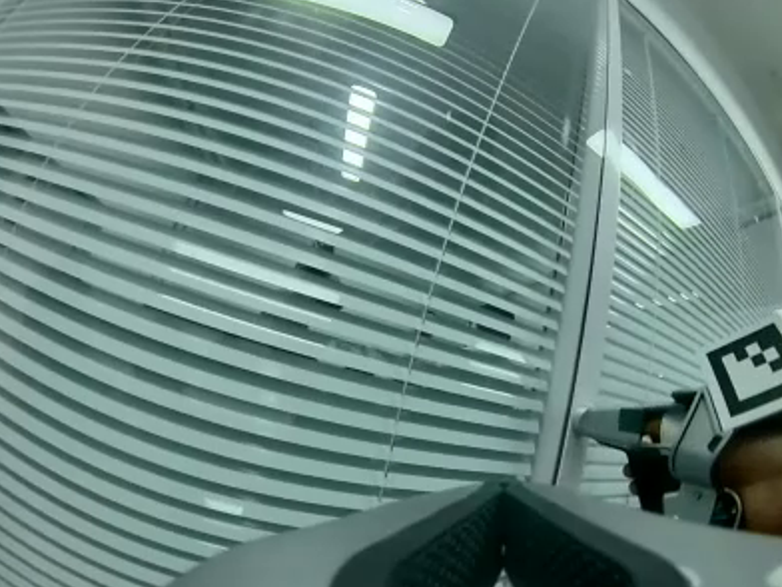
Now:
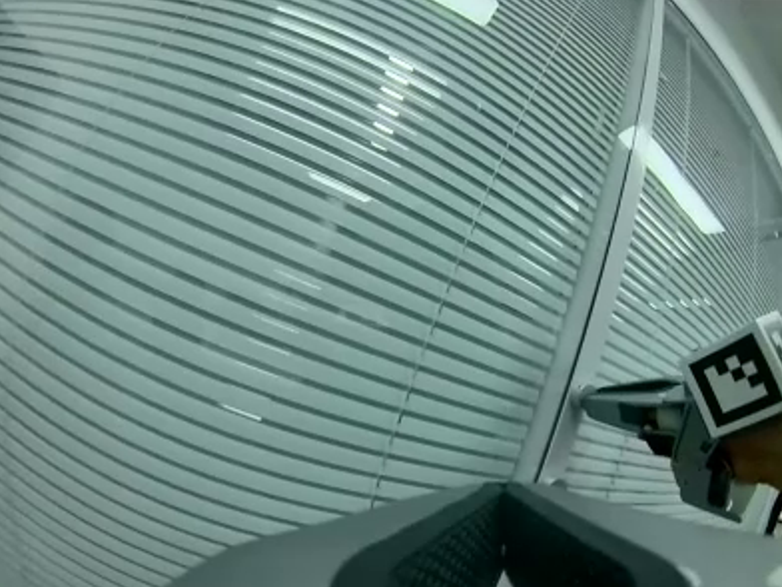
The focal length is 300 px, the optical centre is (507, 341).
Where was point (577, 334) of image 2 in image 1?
[573, 348]
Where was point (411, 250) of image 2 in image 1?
[389, 277]
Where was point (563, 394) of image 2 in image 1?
[561, 407]
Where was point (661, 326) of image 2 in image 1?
[653, 327]
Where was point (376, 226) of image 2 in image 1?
[350, 256]
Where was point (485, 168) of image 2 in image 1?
[457, 187]
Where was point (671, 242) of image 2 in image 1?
[654, 240]
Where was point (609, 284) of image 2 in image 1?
[599, 293]
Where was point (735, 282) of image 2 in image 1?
[721, 273]
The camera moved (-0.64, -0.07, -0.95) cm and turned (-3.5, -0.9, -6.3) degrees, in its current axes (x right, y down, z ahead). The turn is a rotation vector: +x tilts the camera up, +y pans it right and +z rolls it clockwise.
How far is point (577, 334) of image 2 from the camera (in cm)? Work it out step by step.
Match in image 1: (573, 348)
Lens distortion: small
Corrected for the turn = (573, 348) rotated by (3.5, 0.9, 6.3) degrees = (578, 337)
Parallax in y = 337 − 334 = 3 px, too small to triangulate
Depth by eye ≈ 35.4 cm
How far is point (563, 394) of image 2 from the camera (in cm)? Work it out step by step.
Match in image 1: (561, 407)
Lens distortion: small
Corrected for the turn = (561, 407) rotated by (3.5, 0.9, 6.3) degrees = (559, 394)
Parallax in x = 559 − 563 = -4 px, too small to triangulate
Depth by eye ≈ 34.1 cm
